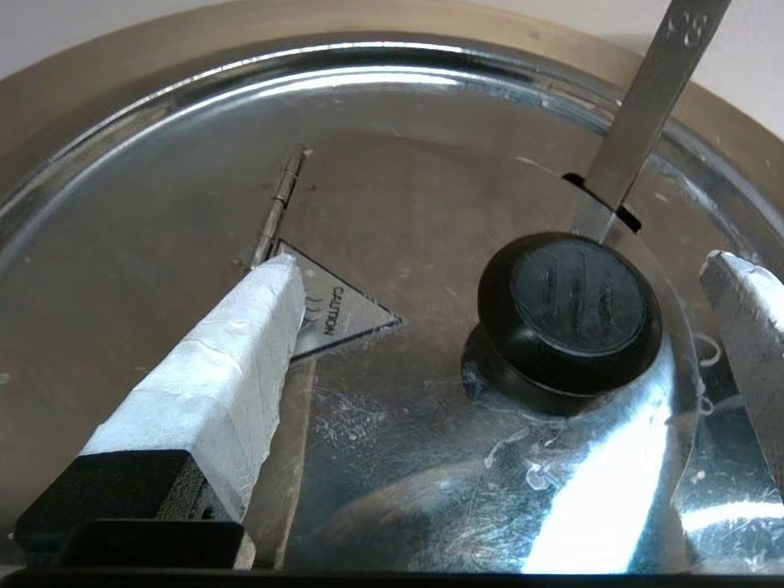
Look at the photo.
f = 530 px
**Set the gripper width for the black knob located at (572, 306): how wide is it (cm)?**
4.4 centimetres

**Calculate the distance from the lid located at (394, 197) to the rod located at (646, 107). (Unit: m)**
0.081 metres

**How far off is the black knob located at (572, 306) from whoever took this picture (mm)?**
125 millimetres

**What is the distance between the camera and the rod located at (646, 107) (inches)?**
6.2 inches

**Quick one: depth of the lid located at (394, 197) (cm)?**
16.9 centimetres

